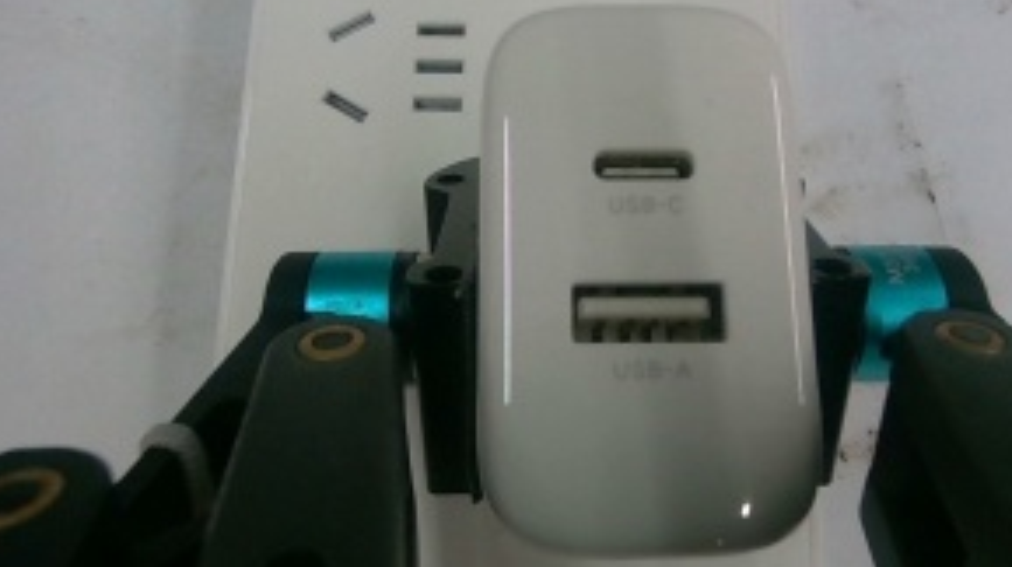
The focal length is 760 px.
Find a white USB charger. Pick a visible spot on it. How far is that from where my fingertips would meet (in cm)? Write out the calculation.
Where the fingertips would meet: at (606, 309), depth ≈ 11.2 cm
White USB charger: at (653, 281), depth ≈ 7.8 cm
Ahead = object depth − fingertip depth = 7.8 − 11.2 = -3.4 cm
Right of the fingertips ≈ 0.2 cm
Down from the fingertips ≈ -0.5 cm
Straight-line distance = √(ahead² + right² + down²) = √((-3.4)² + 0.2² + (-0.5)²) = 3.4 cm
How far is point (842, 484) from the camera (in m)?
0.13
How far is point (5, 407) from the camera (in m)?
0.14
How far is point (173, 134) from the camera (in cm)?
14.8
